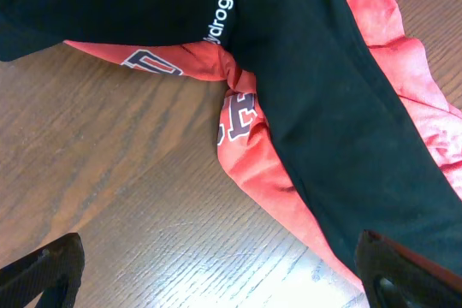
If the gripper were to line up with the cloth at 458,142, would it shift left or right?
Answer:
Right
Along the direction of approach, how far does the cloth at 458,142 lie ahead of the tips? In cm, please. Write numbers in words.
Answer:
Sixteen centimetres
